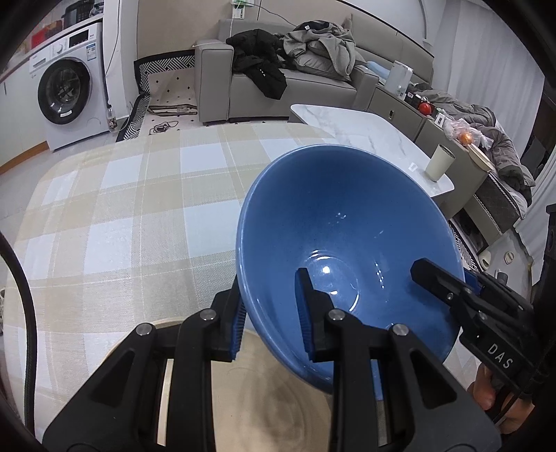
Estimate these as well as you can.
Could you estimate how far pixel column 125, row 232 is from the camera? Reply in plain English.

Estimated at 26.0 cm.

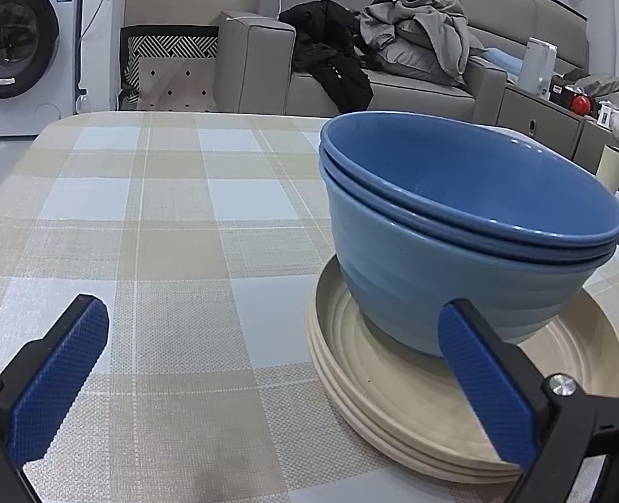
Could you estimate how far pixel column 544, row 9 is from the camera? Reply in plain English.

Estimated at 280.3 cm.

